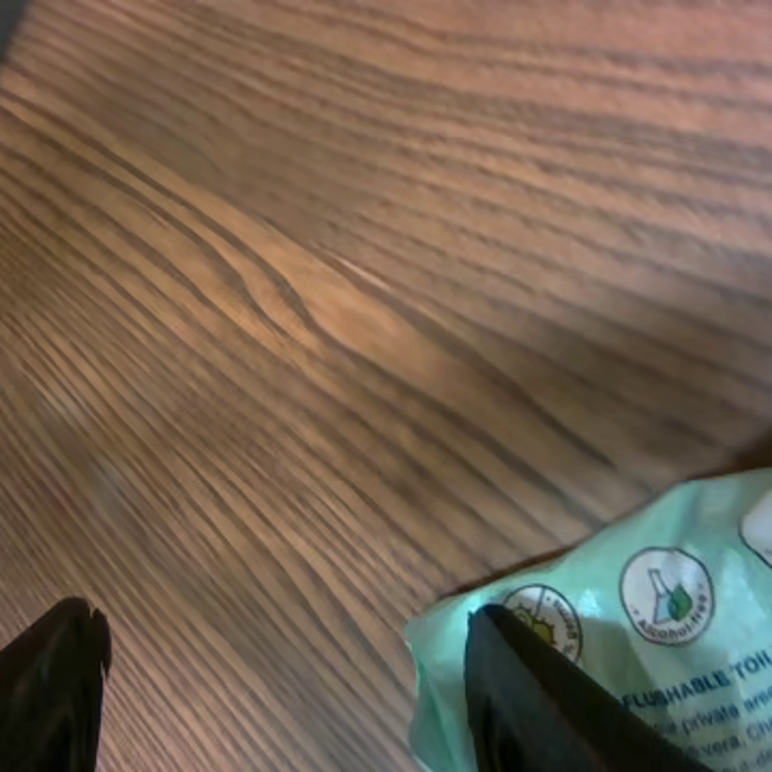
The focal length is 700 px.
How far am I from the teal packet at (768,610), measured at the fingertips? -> 6.3 cm
